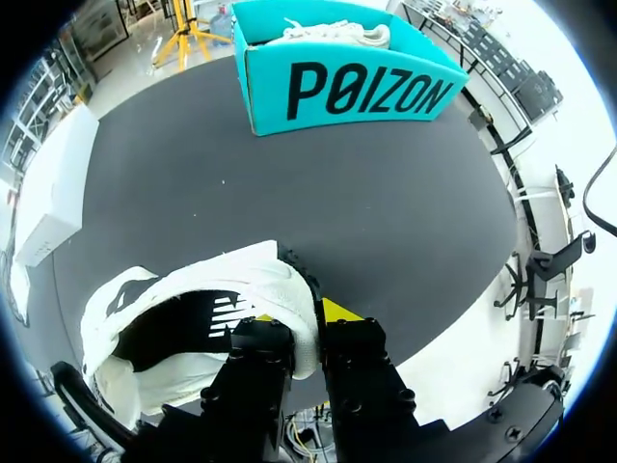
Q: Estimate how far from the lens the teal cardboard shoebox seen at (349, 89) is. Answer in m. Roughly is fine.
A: Approximately 0.24 m.
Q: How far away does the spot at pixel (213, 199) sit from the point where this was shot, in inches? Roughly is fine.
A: The spot at pixel (213, 199) sits about 10 in away.
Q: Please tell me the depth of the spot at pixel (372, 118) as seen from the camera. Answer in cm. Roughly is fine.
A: Estimated at 32 cm.
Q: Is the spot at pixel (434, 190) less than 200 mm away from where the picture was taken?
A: No
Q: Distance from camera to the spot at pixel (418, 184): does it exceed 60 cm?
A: No
